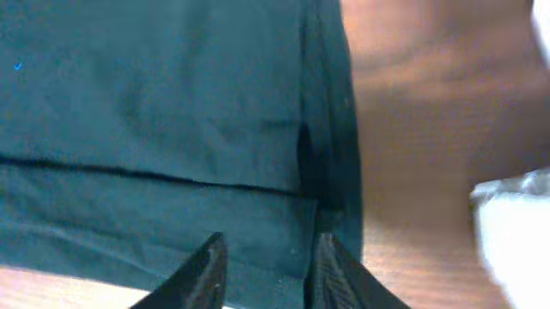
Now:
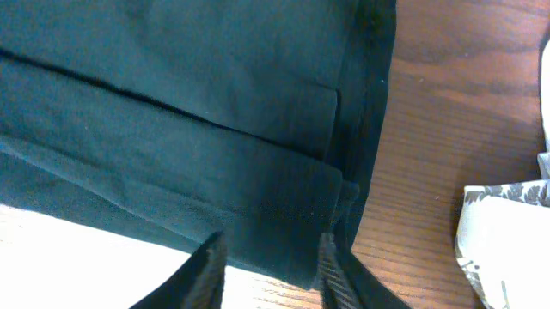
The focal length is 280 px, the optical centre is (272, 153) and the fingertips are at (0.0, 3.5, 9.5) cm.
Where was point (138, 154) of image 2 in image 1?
[149, 222]
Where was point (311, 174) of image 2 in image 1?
[286, 211]
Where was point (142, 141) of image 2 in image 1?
[149, 210]
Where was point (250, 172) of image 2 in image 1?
[233, 222]
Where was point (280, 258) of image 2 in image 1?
[271, 299]
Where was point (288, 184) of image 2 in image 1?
[267, 227]
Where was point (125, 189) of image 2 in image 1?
[144, 253]
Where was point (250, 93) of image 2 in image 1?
[224, 150]
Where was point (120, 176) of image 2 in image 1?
[139, 243]
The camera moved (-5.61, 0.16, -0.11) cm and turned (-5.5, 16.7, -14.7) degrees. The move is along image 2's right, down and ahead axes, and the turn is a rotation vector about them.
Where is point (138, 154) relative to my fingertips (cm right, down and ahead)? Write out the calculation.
Same point in image 1: (149, 222)
Lens distortion: small
With the camera's turn undone = (149, 222) rotated by (5.5, -16.7, 14.7) degrees = (24, 154)
Parallax in x = 24 - 138 = -114 px
Pixels from centre = 24 - 272 = -248 px
Depth = (focal length * move right - pixels from centre * move ahead) / parallax = (280 * (-5.61) - (-248) * (-0.11)) / (-114) = (-1570.8 - 27.28) / (-114) = -1598.08 / (-114) = 14.0 cm
Right of the camera = (x - centre x) * depth / focal length = (138 - 272) * 14.0 / 280 = -6.7 cm
Down from the camera = (y - centre y) * depth / focal length = (154 - 153) * 14.0 / 280 = 0.1 cm
Offset = (right, down, depth) - fingertips = (-6.7, 0.1, 14.0) - (0.0, 3.5, 9.5) = (-6.7, -3.4, 4.5) cm
Between the fingers? no
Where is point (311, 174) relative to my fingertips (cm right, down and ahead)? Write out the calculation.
Same point in image 1: (286, 211)
Lens distortion: small
With the camera's turn undone = (286, 211) rotated by (5.5, -16.7, 14.7) degrees = (192, 176)
Parallax in x = 192 - 311 = -119 px
Pixels from centre = 192 - 272 = -80 px
Depth = (focal length * move right - pixels from centre * move ahead) / parallax = (280 * (-5.61) - (-80) * (-0.11)) / (-119) = (-1570.8 - 8.8) / (-119) = -1579.6 / (-119) = 13.3 cm
Right of the camera = (x - centre x) * depth / focal length = (311 - 272) * 13.3 / 280 = 1.9 cm
Down from the camera = (y - centre y) * depth / focal length = (174 - 153) * 13.3 / 280 = 1.0 cm
Offset = (right, down, depth) - fingertips = (1.9, 1.0, 13.3) - (0.0, 3.5, 9.5) = (1.9, -2.5, 3.8) cm
Between the fingers? no
